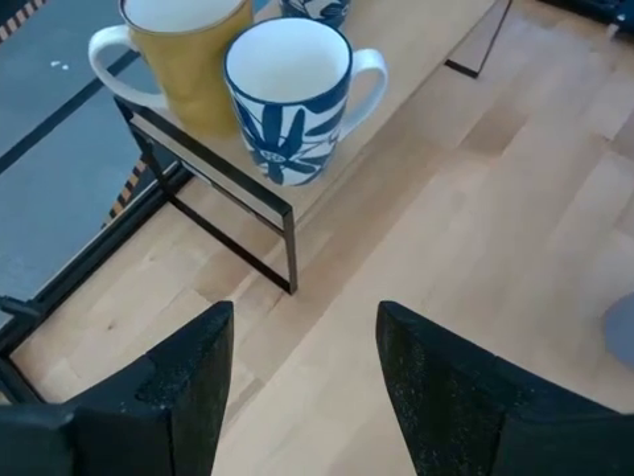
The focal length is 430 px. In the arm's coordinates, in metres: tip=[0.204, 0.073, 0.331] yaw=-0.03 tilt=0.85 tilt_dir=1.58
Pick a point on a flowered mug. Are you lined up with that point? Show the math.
Flowered mug: at (293, 64)
Going straight down, the gripper lands at: (294, 435)
Gap right in the image ~ 0.004 m
Gap up in the image ~ 0.200 m
Image right, in the arm's axes = (cos(yaw), sin(yaw)) = (cos(-0.03), sin(-0.03)) = (1.000, -0.030)
Image up, in the arm's axes = (-sin(yaw), cos(yaw)) = (0.030, 1.000)
Move = gap right * image right + gap up * image up = 0.004 * (1.000, -0.030) + 0.200 * (0.030, 1.000) = (0.010, 0.200) m
Target = tip + move = (0.204, 0.073) + (0.010, 0.200) = (0.214, 0.273) m
Length of the move = sqrt(0.010**2 + 0.200**2) = 0.200 m
Lined up (within 0.02 m)? 0.200 >= 0.02, so no
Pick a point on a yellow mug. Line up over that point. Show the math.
Yellow mug: at (182, 32)
Going straight down, the gripper lands at: (294, 435)
Gap right in the image ~ -0.070 m
Gap up in the image ~ 0.229 m
Image right, in the arm's axes = (cos(yaw), sin(yaw)) = (cos(-0.03), sin(-0.03)) = (1.000, -0.030)
Image up, in the arm's axes = (-sin(yaw), cos(yaw)) = (0.030, 1.000)
Move = gap right * image right + gap up * image up = -0.070 * (1.000, -0.030) + 0.229 * (0.030, 1.000) = (-0.063, 0.231) m
Target = tip + move = (0.204, 0.073) + (-0.063, 0.231) = (0.141, 0.304) m
Length of the move = sqrt((-0.063)**2 + 0.231**2) = 0.239 m
Already lined up (within 0.02 m)? 0.239 >= 0.02, so no
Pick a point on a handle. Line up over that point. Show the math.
Handle: at (115, 35)
Going straight down, the gripper lands at: (294, 435)
Gap right in the image ~ -0.127 m
Gap up in the image ~ 0.252 m
Image right, in the arm's axes = (cos(yaw), sin(yaw)) = (cos(-0.03), sin(-0.03)) = (1.000, -0.030)
Image up, in the arm's axes = (-sin(yaw), cos(yaw)) = (0.030, 1.000)
Move = gap right * image right + gap up * image up = -0.127 * (1.000, -0.030) + 0.252 * (0.030, 1.000) = (-0.119, 0.256) m
Target = tip + move = (0.204, 0.073) + (-0.119, 0.256) = (0.085, 0.329) m
Length of the move = sqrt((-0.119)**2 + 0.256**2) = 0.282 m
Already lined up (within 0.02 m)? 0.282 >= 0.02, so no
